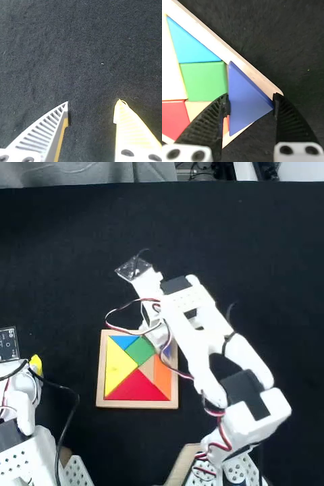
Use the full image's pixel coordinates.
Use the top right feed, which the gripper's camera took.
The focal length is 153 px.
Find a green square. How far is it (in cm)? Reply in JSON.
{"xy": [202, 81], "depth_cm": 13.0}
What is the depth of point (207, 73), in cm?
12.7
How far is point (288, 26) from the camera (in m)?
0.12
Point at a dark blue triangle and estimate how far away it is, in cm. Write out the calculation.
Position in the image: (245, 98)
Endpoints: (229, 99), (269, 98)
Size in pixels = sqrt((269 - 229)**2 + (99 - 98)**2) = 40 px
True size ~ 3.2 cm
Depth = focal length * true size / size in pixels = 153 * 3.2 / 40 = 12.2 cm
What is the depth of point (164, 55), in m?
0.12
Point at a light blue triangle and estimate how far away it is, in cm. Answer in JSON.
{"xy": [191, 45], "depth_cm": 11.9}
